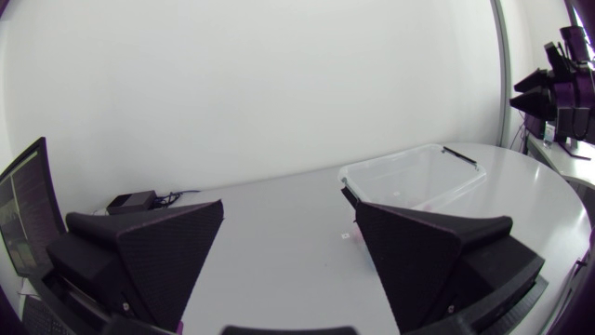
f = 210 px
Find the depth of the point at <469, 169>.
0.33 meters from the camera.
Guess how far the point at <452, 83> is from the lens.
Maybe 0.76 meters.
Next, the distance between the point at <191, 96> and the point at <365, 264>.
That's roughly 0.73 meters.
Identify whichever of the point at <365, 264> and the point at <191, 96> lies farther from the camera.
That would be the point at <191, 96>.
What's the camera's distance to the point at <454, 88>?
About 0.77 meters from the camera.
